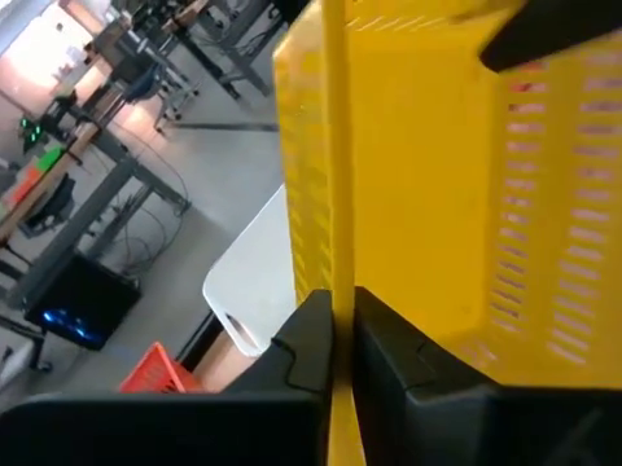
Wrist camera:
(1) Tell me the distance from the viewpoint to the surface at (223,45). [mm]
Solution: 3054 mm
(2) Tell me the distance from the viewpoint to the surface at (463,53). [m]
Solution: 0.192 m
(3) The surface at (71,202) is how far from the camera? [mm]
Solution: 2952 mm
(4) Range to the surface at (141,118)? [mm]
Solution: 3711 mm
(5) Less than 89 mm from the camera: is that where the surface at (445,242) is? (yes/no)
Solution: no
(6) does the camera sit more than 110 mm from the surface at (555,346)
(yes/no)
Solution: yes
